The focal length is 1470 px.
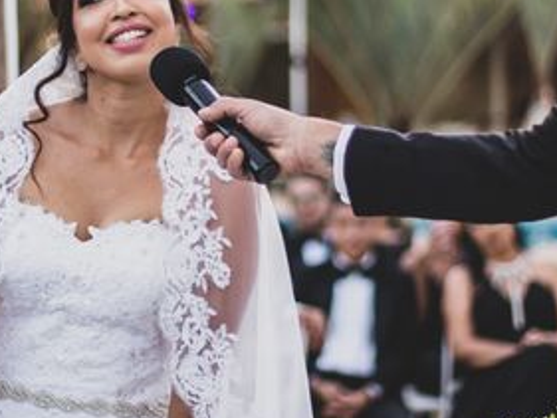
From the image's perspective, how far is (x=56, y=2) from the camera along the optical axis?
376 centimetres

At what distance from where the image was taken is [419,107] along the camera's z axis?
1796cm

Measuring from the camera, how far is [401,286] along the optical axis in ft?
26.8

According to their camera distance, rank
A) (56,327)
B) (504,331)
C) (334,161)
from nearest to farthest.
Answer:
(334,161), (56,327), (504,331)

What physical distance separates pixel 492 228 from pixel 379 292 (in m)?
0.83

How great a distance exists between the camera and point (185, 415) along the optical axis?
341 cm

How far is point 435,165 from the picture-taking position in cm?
277

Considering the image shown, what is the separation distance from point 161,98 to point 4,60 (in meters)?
0.98

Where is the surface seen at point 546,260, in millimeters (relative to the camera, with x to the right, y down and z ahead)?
(1419, 271, 7954)

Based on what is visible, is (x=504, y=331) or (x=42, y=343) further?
(x=504, y=331)

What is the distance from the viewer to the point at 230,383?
3558mm

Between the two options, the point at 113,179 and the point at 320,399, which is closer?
the point at 113,179

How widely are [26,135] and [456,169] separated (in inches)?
51.7

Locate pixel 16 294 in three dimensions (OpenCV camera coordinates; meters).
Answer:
(-0.63, 0.21, 3.53)

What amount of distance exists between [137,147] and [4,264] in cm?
45

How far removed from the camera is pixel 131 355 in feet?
11.6

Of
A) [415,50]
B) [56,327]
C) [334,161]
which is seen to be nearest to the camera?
[334,161]

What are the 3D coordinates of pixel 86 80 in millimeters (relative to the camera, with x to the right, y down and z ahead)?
(-499, -334, 3797)

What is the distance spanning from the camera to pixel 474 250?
27.8 ft

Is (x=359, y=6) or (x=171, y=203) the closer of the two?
(x=171, y=203)

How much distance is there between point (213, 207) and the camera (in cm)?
354

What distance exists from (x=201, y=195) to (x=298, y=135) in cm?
66

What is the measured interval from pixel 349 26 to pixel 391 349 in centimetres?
1047
